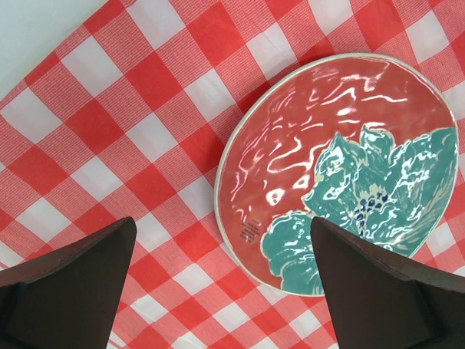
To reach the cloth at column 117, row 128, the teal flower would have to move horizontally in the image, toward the left.
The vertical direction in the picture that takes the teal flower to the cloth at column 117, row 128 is up.
